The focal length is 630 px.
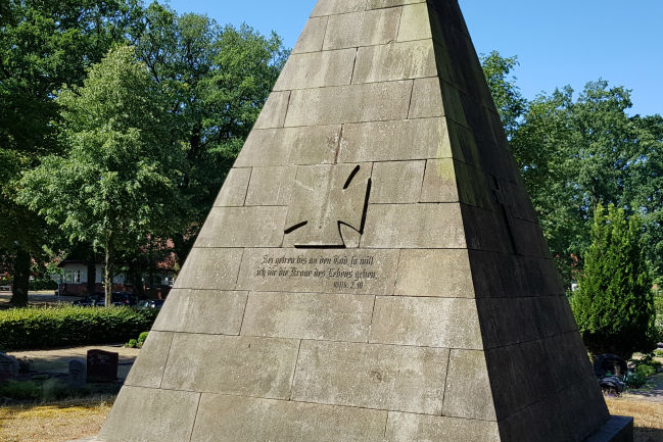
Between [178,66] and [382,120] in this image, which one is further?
[178,66]

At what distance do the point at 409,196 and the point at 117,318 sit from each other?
2565 centimetres

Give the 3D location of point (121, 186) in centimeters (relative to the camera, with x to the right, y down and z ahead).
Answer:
(-903, -146, 2867)

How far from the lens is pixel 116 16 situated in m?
40.4

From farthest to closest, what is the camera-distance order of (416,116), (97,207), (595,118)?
(595,118) → (97,207) → (416,116)

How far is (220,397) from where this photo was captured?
668cm

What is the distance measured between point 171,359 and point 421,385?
297 cm

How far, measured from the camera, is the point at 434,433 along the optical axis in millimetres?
5548

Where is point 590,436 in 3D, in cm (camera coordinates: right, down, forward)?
(323, 269, 747)

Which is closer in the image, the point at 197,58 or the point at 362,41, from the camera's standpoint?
the point at 362,41

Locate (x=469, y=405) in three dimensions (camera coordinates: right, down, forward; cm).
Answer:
(124, 166, 552)

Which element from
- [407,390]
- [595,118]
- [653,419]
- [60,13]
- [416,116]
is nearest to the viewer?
[407,390]

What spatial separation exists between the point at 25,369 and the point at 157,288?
42.3 metres

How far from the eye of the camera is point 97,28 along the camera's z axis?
39.3 metres

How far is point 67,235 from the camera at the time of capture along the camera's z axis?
3204 centimetres

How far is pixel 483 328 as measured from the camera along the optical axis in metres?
5.82

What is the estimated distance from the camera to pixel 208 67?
4242cm

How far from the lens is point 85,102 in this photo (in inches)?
1171

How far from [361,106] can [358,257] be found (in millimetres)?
1838

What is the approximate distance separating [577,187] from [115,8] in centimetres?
3916

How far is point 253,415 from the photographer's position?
6402 mm

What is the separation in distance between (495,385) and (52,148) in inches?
646
